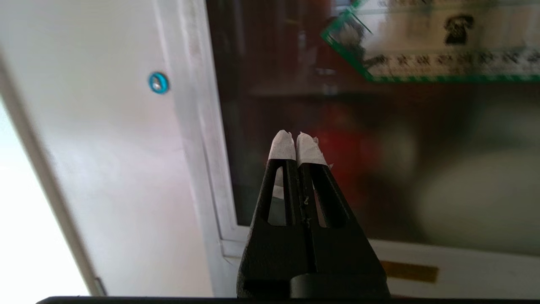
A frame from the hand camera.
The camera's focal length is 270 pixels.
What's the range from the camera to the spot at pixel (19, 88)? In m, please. Approximately 0.766 metres.
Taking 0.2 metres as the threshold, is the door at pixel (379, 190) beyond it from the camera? Yes.
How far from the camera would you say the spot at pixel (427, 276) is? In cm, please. Roughly 42.1 centimetres.
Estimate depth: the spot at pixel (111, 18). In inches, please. The depth is 24.3 inches.
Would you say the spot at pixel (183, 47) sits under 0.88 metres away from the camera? Yes.
